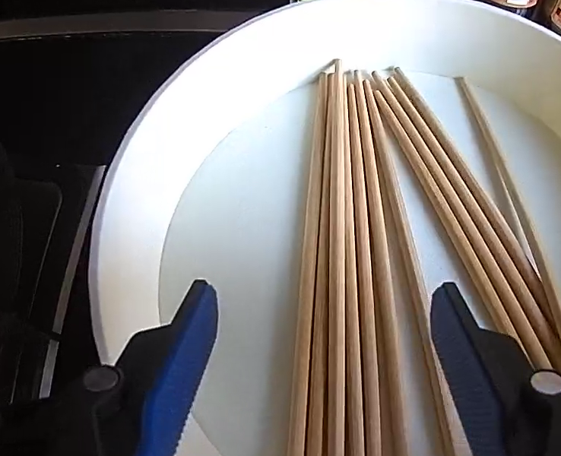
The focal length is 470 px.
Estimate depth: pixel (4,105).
31.6 cm
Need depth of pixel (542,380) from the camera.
7.4 cm
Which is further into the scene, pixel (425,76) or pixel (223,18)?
pixel (223,18)
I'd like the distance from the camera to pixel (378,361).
21.0 cm
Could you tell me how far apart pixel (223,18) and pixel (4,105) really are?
19.0 cm
